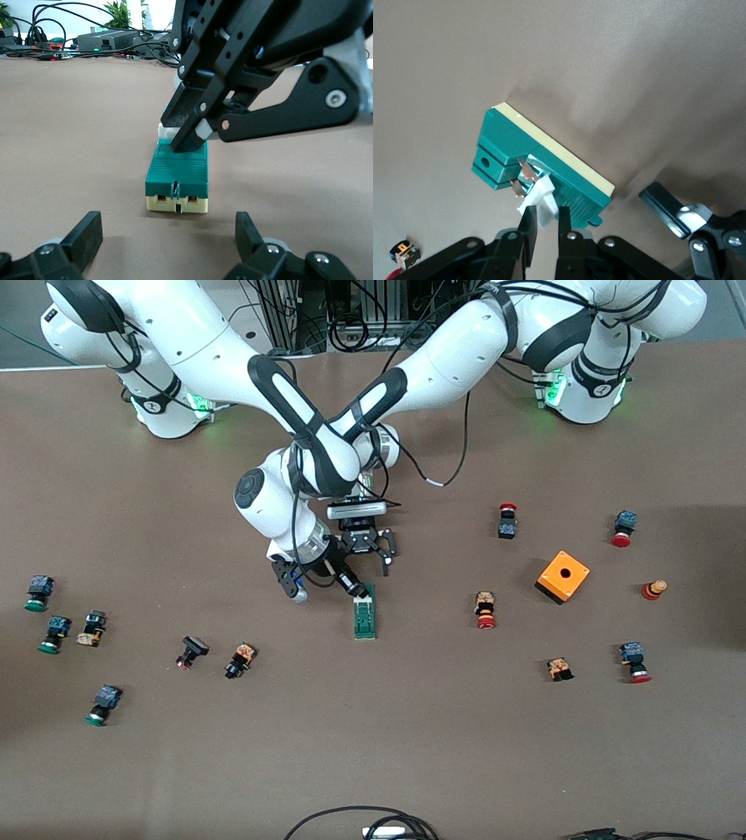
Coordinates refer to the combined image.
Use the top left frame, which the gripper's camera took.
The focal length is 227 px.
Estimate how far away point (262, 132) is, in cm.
10.5
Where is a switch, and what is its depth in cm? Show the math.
Location: (176, 175)
Edge pixels: (148, 171), (207, 171)
Size in the image = 207 - 148 = 59 px
Physical size ~ 4.2 cm
Distance from the camera = focal length * physical size / size in the image = 227 * 4.2 / 59 = 16.2 cm
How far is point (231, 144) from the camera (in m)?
0.249
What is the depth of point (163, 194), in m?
0.155
